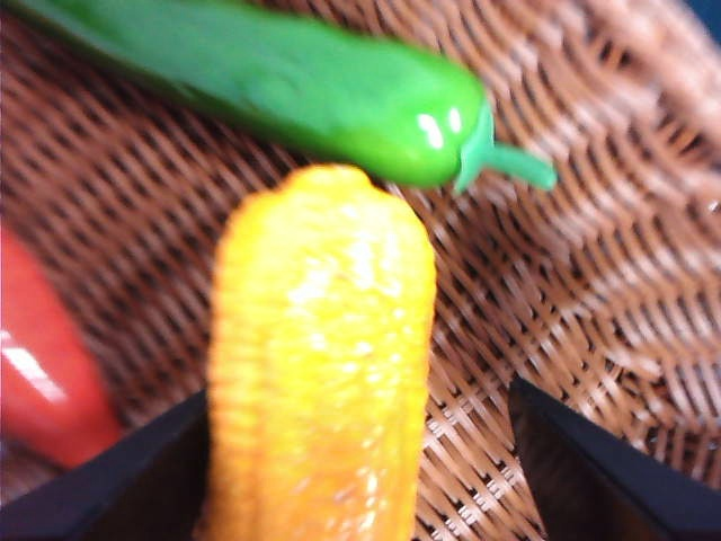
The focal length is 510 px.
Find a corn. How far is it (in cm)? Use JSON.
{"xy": [321, 361], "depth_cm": 9.2}
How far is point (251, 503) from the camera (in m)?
0.09
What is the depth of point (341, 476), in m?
0.09
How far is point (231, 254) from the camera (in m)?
0.10
